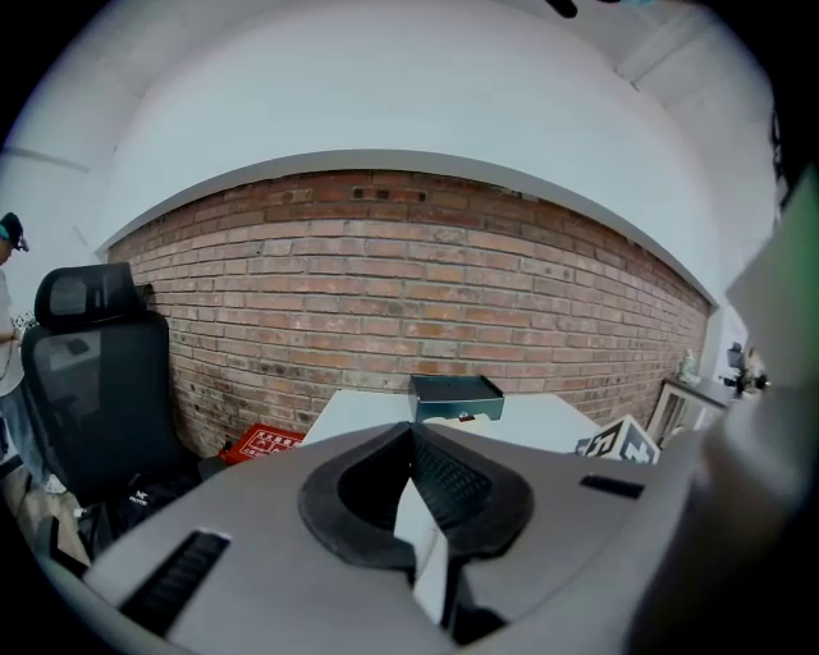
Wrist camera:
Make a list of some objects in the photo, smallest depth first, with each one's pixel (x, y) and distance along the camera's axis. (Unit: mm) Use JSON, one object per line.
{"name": "dark green box", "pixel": [448, 397], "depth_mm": 479}
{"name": "red sign", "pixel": [260, 440], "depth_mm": 549}

